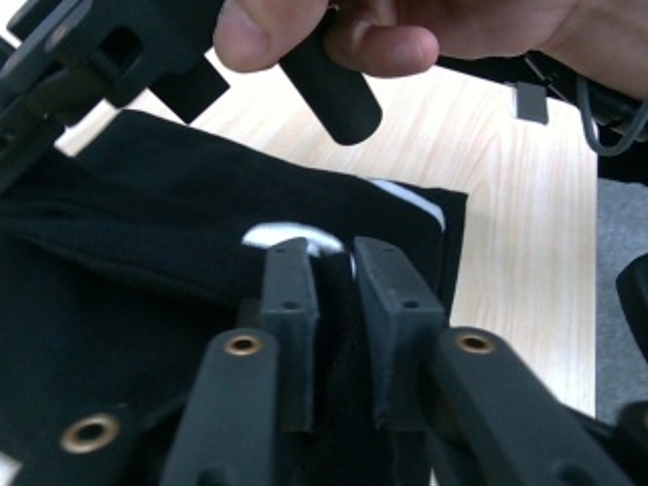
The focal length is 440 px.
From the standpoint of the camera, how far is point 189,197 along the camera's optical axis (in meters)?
0.221

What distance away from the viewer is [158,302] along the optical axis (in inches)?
7.31

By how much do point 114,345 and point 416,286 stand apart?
0.137 metres

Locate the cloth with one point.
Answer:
(171,244)

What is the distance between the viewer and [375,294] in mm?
85

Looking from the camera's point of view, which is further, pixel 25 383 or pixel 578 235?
pixel 578 235

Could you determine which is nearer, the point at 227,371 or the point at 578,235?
the point at 227,371

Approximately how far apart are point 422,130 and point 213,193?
153mm

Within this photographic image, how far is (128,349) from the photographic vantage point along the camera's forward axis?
0.562 feet

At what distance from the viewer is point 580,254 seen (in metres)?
0.249

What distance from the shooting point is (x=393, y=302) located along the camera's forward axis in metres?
0.078

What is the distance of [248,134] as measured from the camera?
0.276 m

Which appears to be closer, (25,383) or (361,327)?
(361,327)

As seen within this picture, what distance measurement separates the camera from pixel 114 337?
0.173 meters

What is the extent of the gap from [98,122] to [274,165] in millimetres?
117

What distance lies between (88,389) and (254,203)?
4.45 inches

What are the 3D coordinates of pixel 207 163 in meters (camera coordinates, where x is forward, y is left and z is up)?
(0.241, 0.065, 0.044)

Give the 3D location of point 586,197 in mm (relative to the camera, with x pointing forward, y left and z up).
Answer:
(280, -161, 28)
